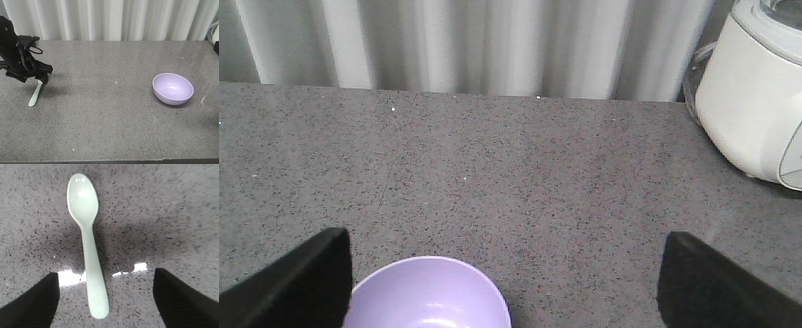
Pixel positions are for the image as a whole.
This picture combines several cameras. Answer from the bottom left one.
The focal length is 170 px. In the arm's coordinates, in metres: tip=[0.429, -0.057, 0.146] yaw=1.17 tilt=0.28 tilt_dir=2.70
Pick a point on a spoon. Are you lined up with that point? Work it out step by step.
Spoon: pixel (89, 249)
Going straight down, the gripper lands at: (102, 257)
Offset right in the picture ≈ -0.015 m
Offset up in the picture ≈ 0.011 m
Picture right, in the arm's axes = (cos(yaw), sin(yaw)) = (cos(1.17), sin(1.17)) = (0.390, 0.921)
Picture up, in the arm's axes = (-sin(yaw), cos(yaw)) = (-0.921, 0.390)
Move = offset right × picture right + offset up × picture up = -0.015 × (0.390, 0.921) + 0.011 × (-0.921, 0.390) = (-0.016, -0.010) m
New position = tip + move = (0.429, -0.057) + (-0.016, -0.010) = (0.413, -0.067) m
Length of the move = √((-0.016)² + (-0.010)²) = 0.019 m
Lined up (within 0.02 m)? 0.019 < 0.02, so yes
